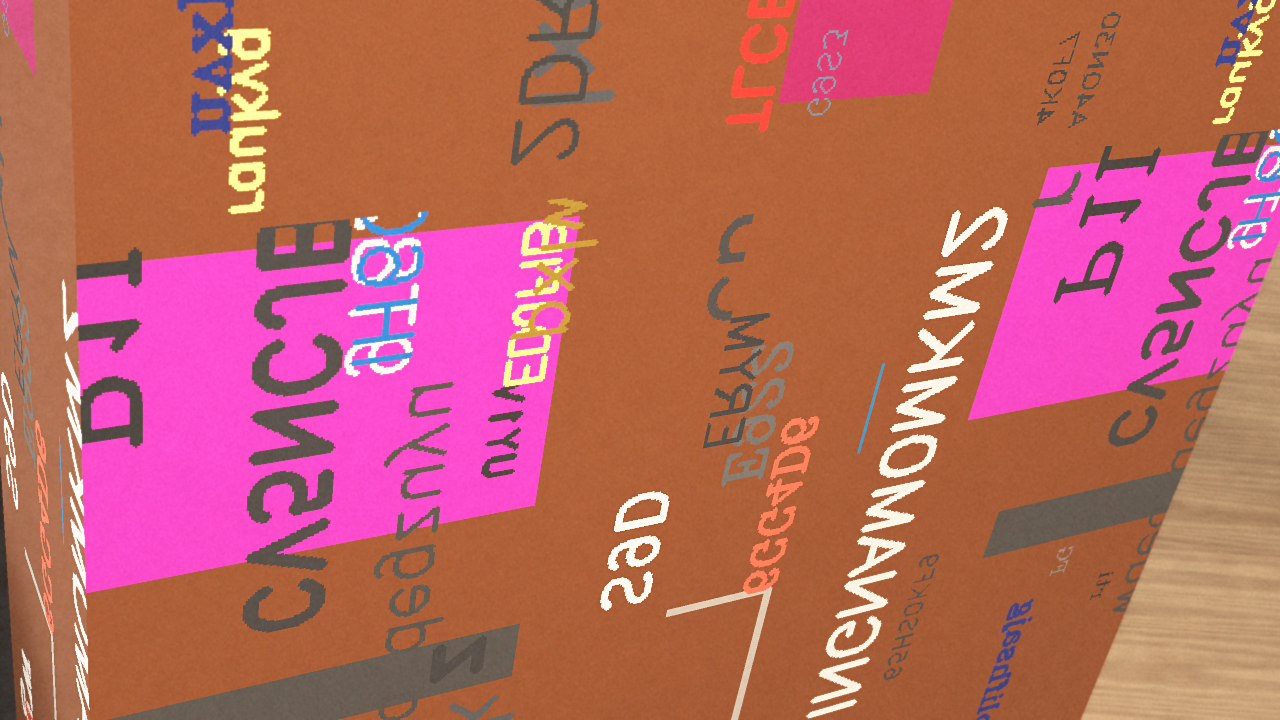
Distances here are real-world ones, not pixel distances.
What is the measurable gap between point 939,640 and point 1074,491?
3.3 cm

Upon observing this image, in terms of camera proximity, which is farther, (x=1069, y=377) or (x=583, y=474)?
(x=1069, y=377)

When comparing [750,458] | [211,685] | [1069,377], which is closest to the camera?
[211,685]

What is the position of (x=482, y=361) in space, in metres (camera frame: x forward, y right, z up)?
(0.188, -0.018, 0.000)

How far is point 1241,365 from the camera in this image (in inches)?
74.92

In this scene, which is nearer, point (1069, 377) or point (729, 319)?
point (729, 319)

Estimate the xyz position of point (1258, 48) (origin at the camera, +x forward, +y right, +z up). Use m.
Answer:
(0.225, 0.086, 0.043)

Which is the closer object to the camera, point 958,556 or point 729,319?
point 729,319

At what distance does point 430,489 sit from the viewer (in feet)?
0.640

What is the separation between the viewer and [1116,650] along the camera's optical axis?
4.646 feet

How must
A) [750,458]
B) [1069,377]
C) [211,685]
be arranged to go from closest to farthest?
[211,685]
[750,458]
[1069,377]

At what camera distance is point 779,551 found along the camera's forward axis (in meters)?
0.235

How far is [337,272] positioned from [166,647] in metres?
0.052

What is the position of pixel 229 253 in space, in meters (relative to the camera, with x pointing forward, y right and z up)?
(0.164, -0.042, 0.011)

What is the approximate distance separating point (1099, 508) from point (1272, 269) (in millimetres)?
2032

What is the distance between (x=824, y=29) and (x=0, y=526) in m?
0.178

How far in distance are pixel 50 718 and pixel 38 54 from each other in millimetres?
102

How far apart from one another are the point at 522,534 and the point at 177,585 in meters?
0.044

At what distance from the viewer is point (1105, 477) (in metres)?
0.265

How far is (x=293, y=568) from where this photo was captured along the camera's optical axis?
19.2 centimetres

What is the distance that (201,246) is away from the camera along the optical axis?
0.162 metres

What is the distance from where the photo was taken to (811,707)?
0.855 ft

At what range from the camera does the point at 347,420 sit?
18.3 centimetres
